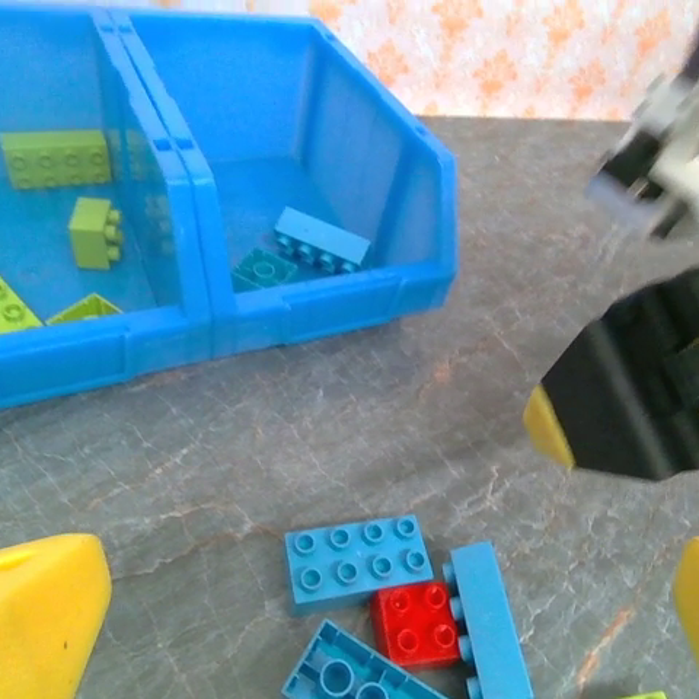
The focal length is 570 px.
Trimming the image upward from its lower edge, which of the red lego seen at (414, 622) or the light blue brick seen at (321, 243) is the first to be trimmed off?
A) the light blue brick
B) the red lego
B)
Dragging both straight at the camera, does the red lego seen at (414, 622) reach it after the light blue brick seen at (321, 243)?
A) no
B) yes
A)
If someone said the red lego seen at (414, 622) is farther from the camera than the light blue brick seen at (321, 243), would they be wrong or right?
A) right
B) wrong
B)
